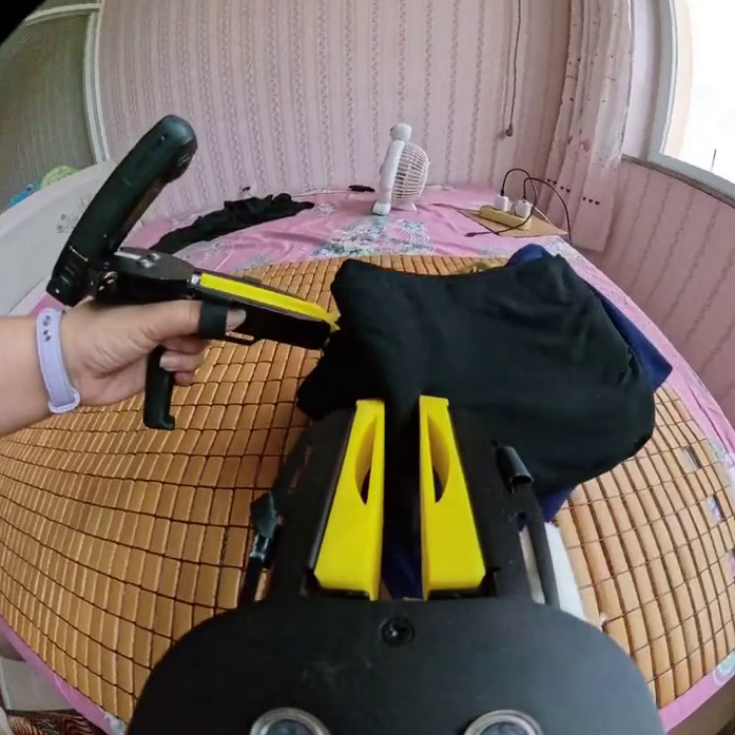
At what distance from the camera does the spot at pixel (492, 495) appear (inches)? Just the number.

2.7

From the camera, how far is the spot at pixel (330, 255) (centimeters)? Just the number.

66.2

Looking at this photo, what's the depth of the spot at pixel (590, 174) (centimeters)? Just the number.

97.4

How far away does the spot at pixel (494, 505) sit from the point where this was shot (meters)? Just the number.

0.066

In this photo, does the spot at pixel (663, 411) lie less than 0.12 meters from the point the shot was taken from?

No

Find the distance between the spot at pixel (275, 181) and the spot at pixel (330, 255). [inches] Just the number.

45.5

